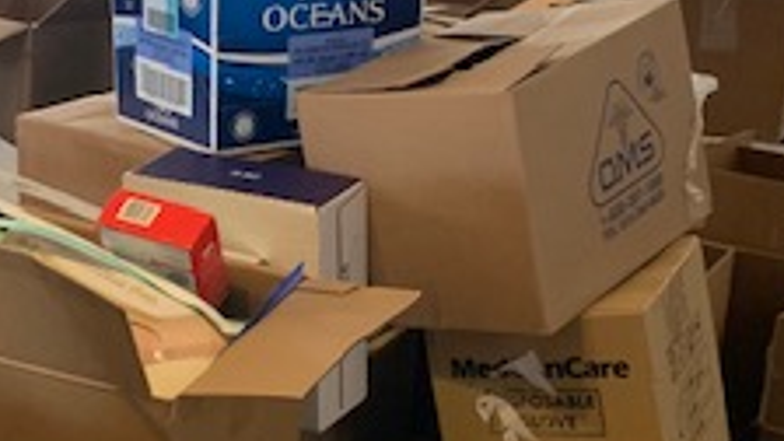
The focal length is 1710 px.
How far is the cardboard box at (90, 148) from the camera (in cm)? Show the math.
Edges: (15, 151), (166, 151)
Actual span ≈ 19.1 cm
Span in the image = 166 − 15 = 151 px
Depth = focal length × actual span / span in the image = 1710 × 19.1 / 151 = 216.3 cm
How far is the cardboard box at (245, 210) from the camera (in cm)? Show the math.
Edges: (122, 176), (370, 273)
Actual span ≈ 29.0 cm
Span in the image = √((370 − 122)² + (273 − 176)²) = 266 px
Depth = focal length × actual span / span in the image = 1710 × 29.0 / 266 = 186.4 cm
